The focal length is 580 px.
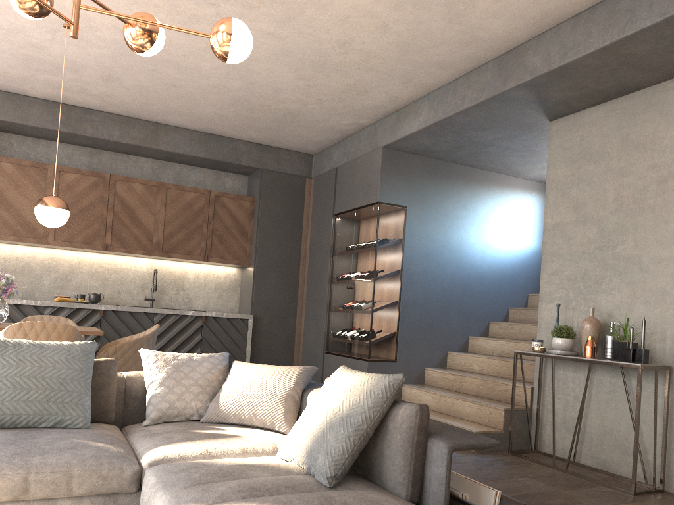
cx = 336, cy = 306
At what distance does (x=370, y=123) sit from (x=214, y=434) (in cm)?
431

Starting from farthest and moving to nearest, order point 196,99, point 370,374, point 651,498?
point 196,99 → point 651,498 → point 370,374

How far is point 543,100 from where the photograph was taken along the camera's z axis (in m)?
4.46

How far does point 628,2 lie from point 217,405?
10.9 feet

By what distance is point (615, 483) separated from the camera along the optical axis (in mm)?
3893

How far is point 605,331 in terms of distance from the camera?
168 inches

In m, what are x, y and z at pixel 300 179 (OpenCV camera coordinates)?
(-0.46, -1.59, 7.35)

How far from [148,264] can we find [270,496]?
5.63m

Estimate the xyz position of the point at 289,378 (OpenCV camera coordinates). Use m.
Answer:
(-0.25, 0.39, 3.13)

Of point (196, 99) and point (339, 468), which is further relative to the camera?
point (196, 99)

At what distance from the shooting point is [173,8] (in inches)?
159

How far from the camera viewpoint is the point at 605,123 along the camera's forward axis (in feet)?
14.4

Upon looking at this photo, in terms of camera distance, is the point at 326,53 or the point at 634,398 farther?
the point at 326,53

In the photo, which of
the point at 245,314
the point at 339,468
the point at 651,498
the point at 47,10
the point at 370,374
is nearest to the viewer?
the point at 339,468

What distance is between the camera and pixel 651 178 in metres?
4.03

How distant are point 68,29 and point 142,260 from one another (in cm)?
298

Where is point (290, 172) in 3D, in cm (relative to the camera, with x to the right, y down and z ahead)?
(-58, -168, 731)

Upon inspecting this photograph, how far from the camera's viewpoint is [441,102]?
504 centimetres

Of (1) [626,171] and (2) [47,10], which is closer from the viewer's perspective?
(2) [47,10]

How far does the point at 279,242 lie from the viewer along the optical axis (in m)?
7.23

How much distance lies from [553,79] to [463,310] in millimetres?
2853

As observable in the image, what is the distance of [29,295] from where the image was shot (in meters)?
6.45

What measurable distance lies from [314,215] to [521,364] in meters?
3.52
